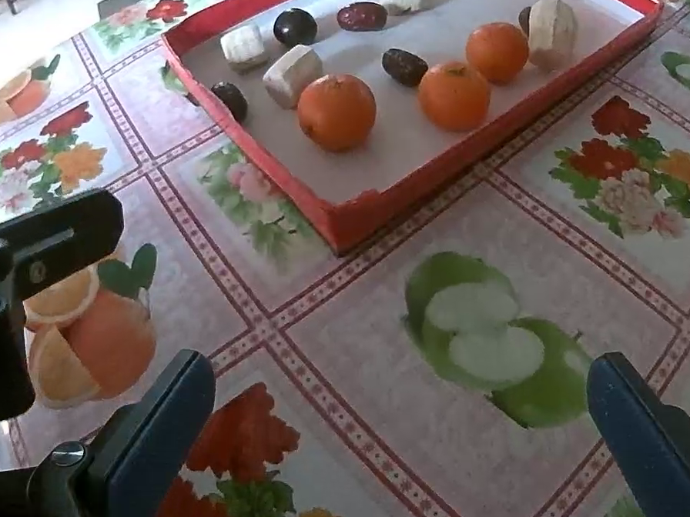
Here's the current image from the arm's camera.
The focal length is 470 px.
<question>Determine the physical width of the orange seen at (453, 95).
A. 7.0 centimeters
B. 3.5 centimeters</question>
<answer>B.</answer>
